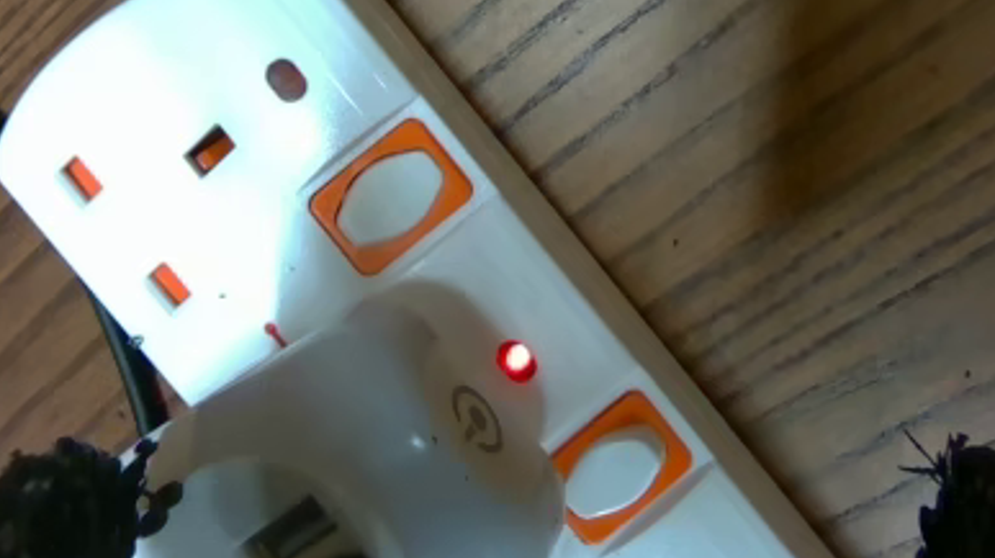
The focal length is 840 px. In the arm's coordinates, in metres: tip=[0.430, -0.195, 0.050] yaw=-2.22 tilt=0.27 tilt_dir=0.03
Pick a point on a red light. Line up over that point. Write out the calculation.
Red light: pixel (515, 361)
Spot straight below the gripper: (578, 361)
Error right in the image: about -0.009 m
Error up in the image: about 0.001 m
Image right, in the arm's axes = (cos(yaw), sin(yaw)) = (cos(-2.22), sin(-2.22)) = (-0.605, -0.797)
Image up, in the arm's axes = (-sin(yaw), cos(yaw)) = (0.797, -0.605)
Move = error right * image right + error up * image up = -0.009 * (-0.605, -0.797) + 0.001 * (0.797, -0.605) = (0.006, 0.007) m
Target = tip + move = (0.430, -0.195) + (0.006, 0.007) = (0.436, -0.188) m
Distance to move = sqrt(0.006^2 + 0.007^2) = 0.009 m
Lined up to begin with (within 0.02 m)? 0.009 < 0.02, so yes
